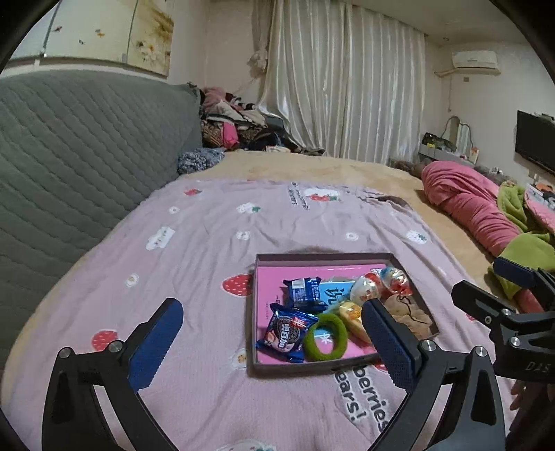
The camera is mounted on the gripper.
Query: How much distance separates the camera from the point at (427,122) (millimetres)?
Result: 2191 mm
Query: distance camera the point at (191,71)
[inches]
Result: 61.6 in
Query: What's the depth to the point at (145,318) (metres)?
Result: 0.287 m
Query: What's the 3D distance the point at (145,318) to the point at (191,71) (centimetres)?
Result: 229.7 cm
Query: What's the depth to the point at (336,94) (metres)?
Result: 2.070 m
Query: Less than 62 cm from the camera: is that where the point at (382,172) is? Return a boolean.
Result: false
